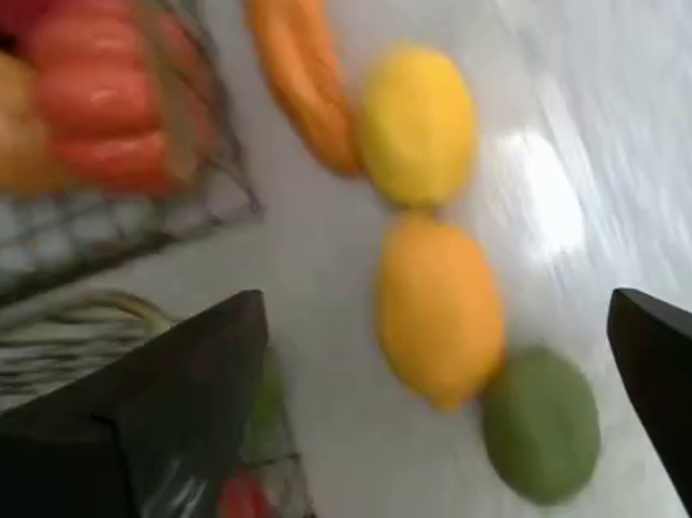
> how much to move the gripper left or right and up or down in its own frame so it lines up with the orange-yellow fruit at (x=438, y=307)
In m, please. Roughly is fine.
right by 0.01 metres; down by 0.05 metres
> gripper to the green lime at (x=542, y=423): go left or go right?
right
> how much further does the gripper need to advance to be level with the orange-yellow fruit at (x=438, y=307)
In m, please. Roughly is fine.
about 0.09 metres
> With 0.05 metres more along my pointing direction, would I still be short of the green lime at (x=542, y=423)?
yes
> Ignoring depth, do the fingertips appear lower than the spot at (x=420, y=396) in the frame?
no
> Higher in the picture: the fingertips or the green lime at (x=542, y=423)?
the fingertips
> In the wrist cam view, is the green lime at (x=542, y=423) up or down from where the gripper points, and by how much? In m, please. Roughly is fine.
down by 0.09 metres
